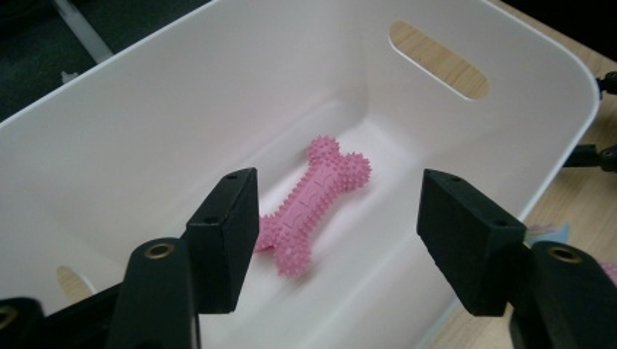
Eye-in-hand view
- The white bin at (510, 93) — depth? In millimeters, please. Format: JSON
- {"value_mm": 195}
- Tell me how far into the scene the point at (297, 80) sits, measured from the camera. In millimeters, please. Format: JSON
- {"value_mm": 274}
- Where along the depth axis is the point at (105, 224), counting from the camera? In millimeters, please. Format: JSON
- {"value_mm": 209}
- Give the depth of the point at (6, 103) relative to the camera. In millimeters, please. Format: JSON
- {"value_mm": 1127}
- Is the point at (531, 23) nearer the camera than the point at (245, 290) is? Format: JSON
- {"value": false}
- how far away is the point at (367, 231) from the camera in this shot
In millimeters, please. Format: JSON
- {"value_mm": 267}
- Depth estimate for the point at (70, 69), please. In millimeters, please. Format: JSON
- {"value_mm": 1206}
